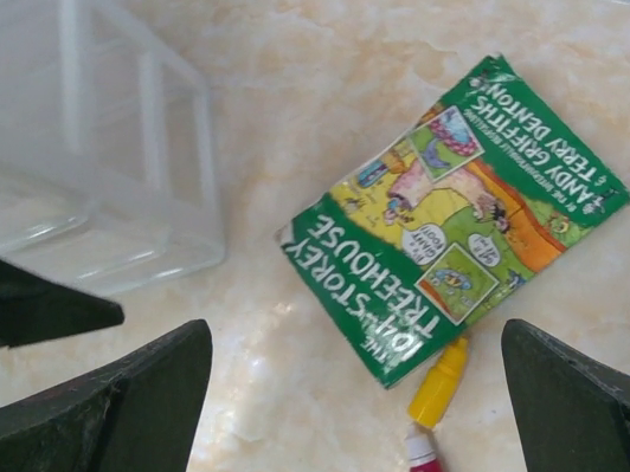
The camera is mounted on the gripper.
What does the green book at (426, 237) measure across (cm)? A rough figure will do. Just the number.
13
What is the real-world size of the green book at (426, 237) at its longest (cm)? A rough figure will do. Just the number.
19
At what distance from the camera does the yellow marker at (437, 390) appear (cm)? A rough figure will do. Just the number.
33
